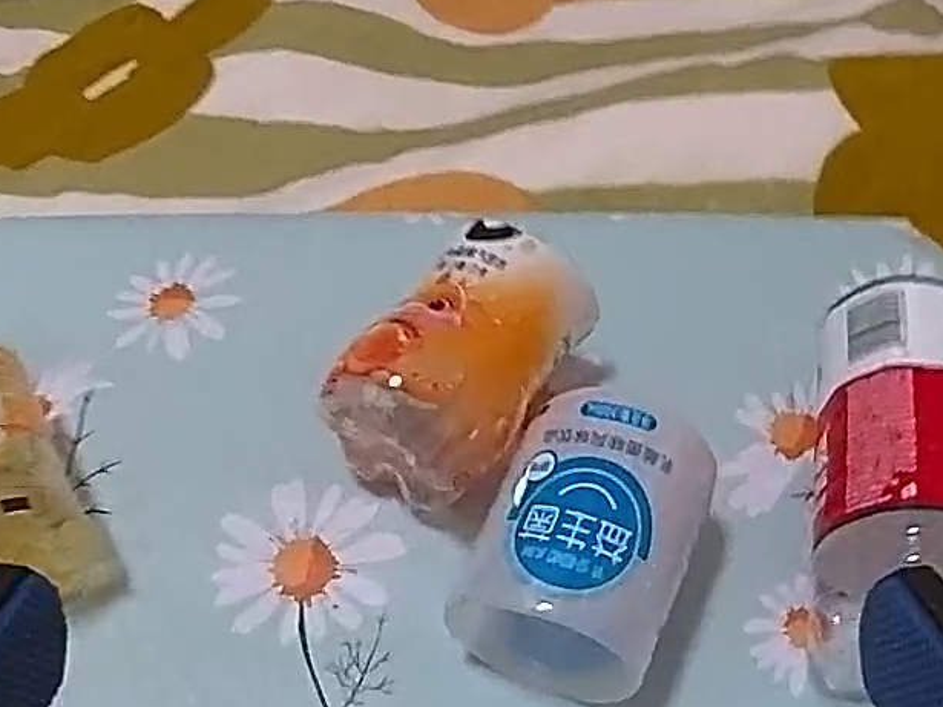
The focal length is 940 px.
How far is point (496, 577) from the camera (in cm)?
23.8
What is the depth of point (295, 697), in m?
0.270
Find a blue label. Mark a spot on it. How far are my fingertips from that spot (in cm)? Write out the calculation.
Where the fingertips would meet: at (467, 568), depth ≈ 12.9 cm
Blue label: at (578, 520), depth ≈ 23.9 cm
Ahead = object depth - fingertip depth = 23.9 - 12.9 = 11.0 cm
Right of the fingertips ≈ 3.0 cm
Down from the fingertips ≈ 1.9 cm
Distance = sqrt(ahead^2 + right^2 + down^2) = sqrt(11.0^2 + 3.0^2 + 1.9^2) = 11.6 cm
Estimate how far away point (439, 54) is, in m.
0.773
